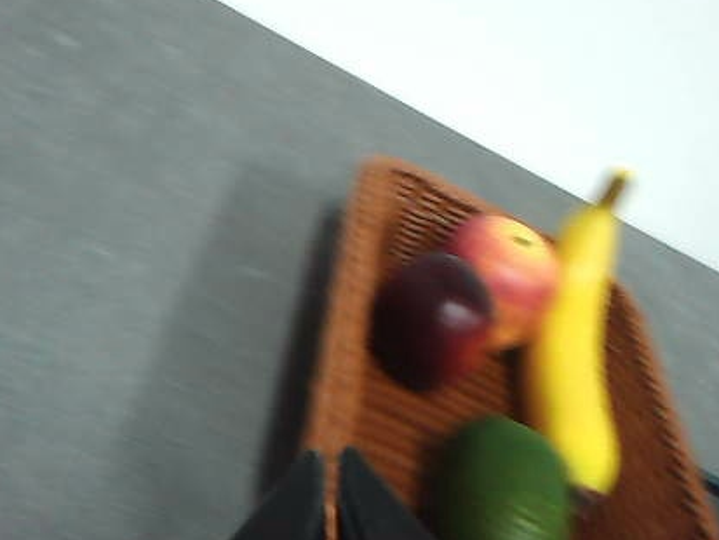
What's the camera's distance to the red apple at x=512, y=267 in m? Roughly is fine. Reply in plain English.
Estimated at 0.42m.

how far apart point x=199, y=462 and the avocado at x=505, y=500
I need it in m. Roughly is fine. Reply in plain English.
approx 0.12m

For the avocado at x=505, y=500 and the maroon fruit at x=432, y=317, whose distance to the camera is larger? Reply in plain English.
The maroon fruit is further.

Range to the banana at x=573, y=351 in m? Roughly is fine. Reply in plain English.
0.42m from the camera.

what depth is point x=510, y=450 at
I need it in m. Roughly is fine. Reply in plain English.
Depth: 0.32m.

